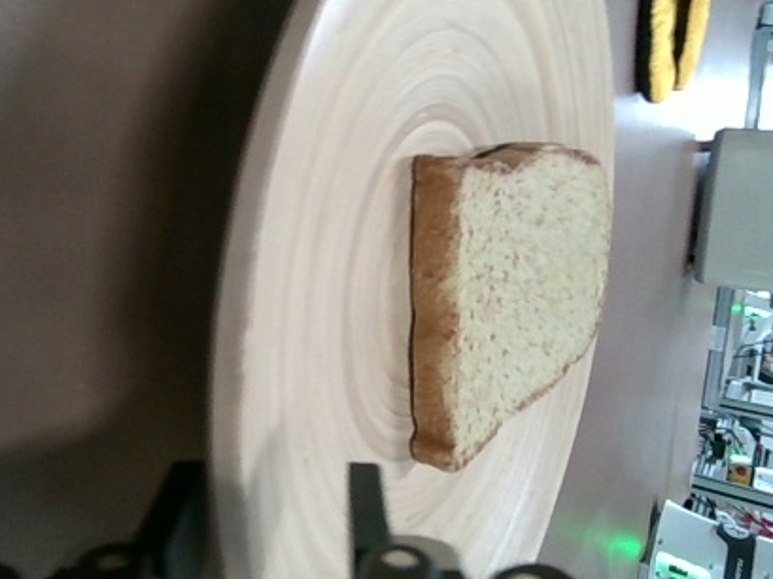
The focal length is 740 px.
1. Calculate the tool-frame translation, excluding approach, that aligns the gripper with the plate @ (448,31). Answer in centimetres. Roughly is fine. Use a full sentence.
It's 5 cm to the right and 13 cm up in the gripper's frame.
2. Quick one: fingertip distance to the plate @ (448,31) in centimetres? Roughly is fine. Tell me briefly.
Something like 17 cm.
